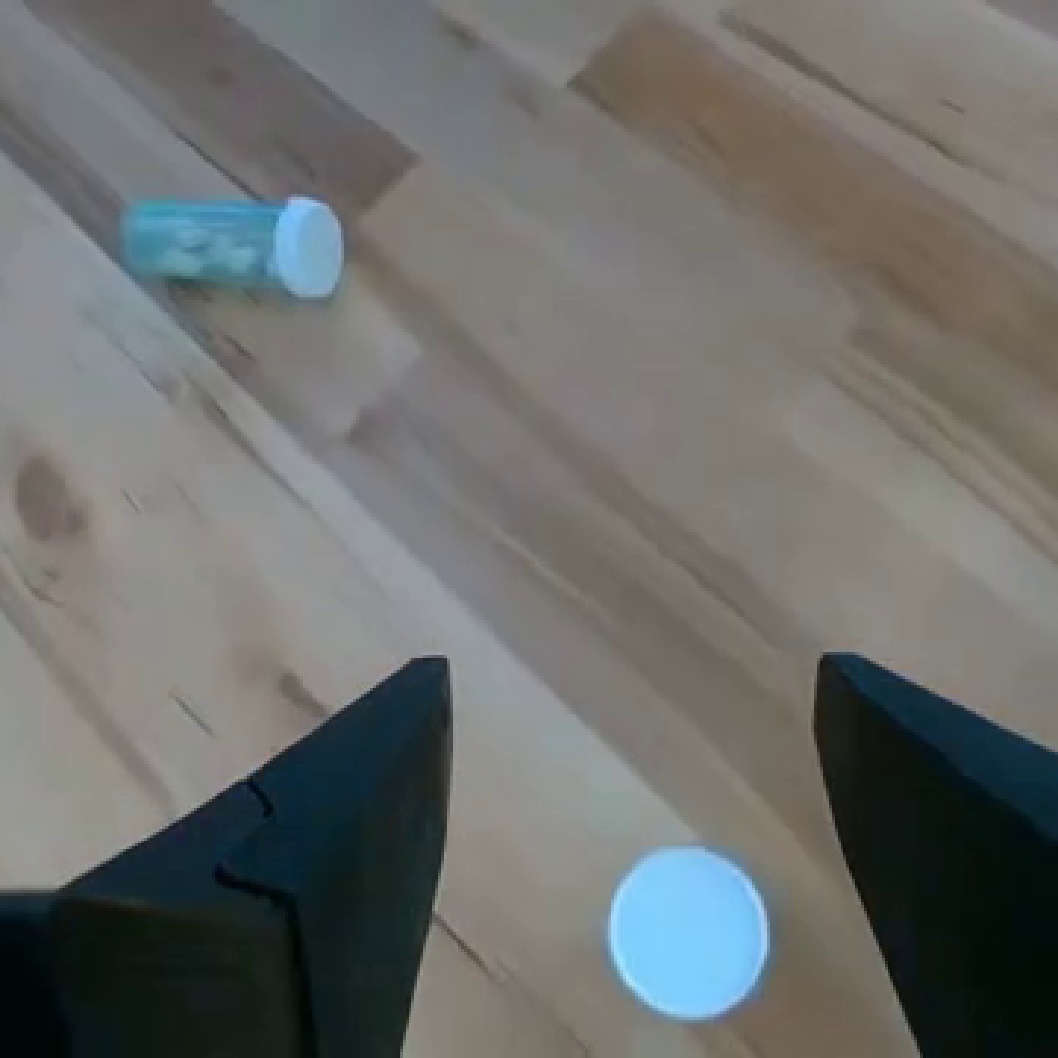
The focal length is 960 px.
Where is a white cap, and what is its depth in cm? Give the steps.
Location: (310, 236)
Edges: (307, 198), (307, 298)
Size in pixels = 298 - 198 = 100 px
Physical size ~ 2.7 cm
Depth = focal length * physical size / size in pixels = 960 * 2.7 / 100 = 25.9 cm
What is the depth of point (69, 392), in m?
0.29
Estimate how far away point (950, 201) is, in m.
0.25
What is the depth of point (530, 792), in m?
0.23
